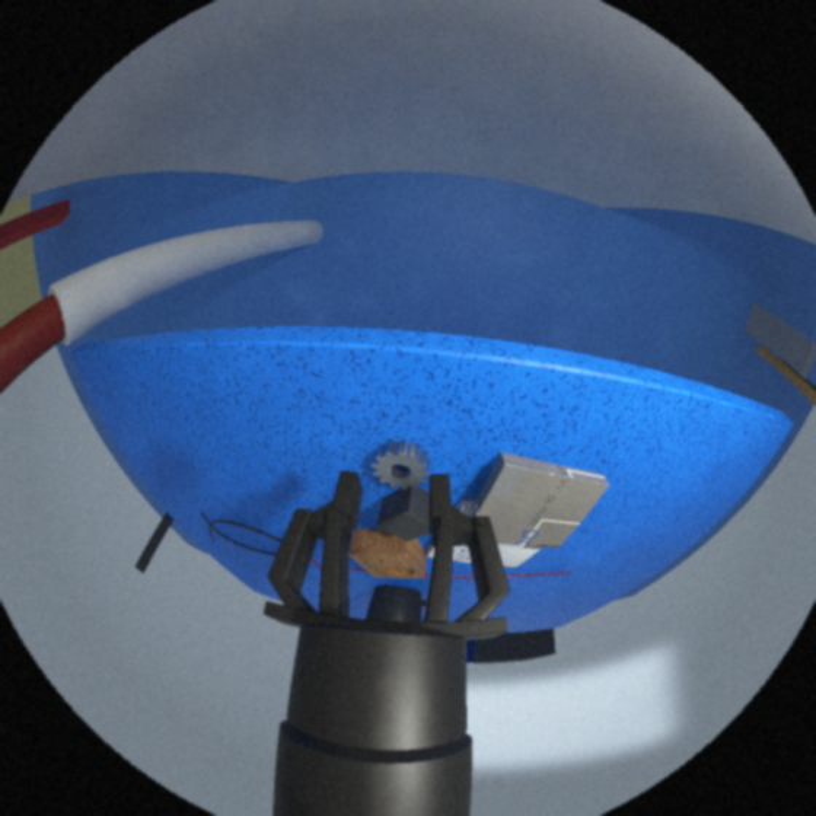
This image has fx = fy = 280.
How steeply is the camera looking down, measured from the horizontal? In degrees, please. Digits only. 53
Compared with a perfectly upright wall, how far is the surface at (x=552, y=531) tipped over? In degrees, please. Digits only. 80
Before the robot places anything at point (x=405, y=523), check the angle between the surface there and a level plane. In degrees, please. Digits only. 1
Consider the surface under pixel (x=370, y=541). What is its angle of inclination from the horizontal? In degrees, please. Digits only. 90
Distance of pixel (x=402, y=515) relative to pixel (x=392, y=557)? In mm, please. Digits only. 83
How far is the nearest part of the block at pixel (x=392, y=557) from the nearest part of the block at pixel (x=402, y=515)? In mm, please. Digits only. 26
